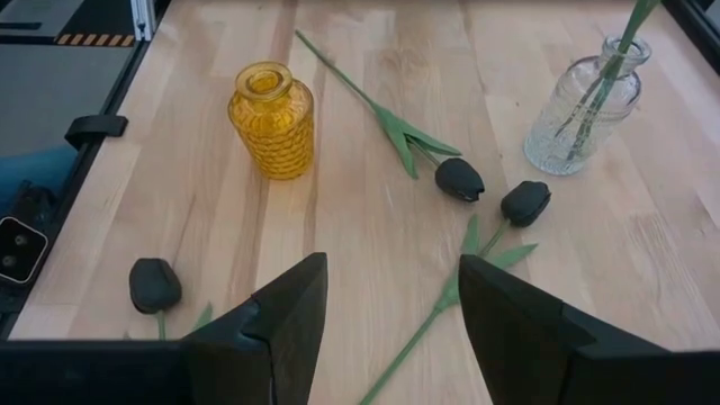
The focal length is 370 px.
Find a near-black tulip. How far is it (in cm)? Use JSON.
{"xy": [523, 204], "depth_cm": 31.2}
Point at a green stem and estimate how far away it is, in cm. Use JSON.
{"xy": [161, 314], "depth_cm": 28.4}
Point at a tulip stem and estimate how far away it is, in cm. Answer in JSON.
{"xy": [429, 155], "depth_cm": 36.3}
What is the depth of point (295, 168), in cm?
34.4
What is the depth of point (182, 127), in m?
0.39
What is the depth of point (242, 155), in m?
0.37
